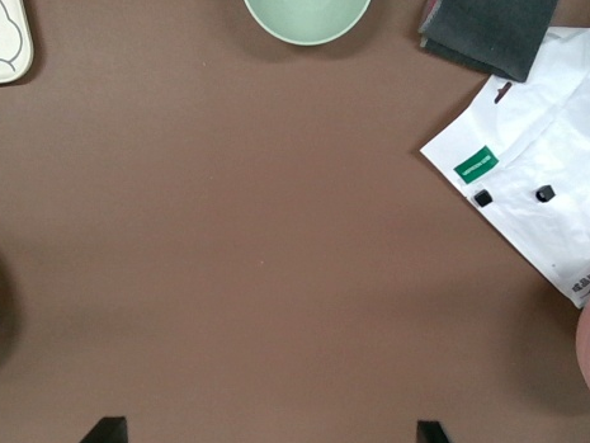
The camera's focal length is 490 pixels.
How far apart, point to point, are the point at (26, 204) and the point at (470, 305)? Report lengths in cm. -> approx 50.4 centimeters
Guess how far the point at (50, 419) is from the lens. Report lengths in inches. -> Roughly 23.4 inches.
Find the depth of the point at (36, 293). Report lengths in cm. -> Around 56.0 centimeters.
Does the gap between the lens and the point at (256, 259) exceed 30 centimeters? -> Yes
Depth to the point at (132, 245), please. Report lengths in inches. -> Roughly 21.5 inches.
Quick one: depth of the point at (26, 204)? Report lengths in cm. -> The depth is 53.8 centimeters.
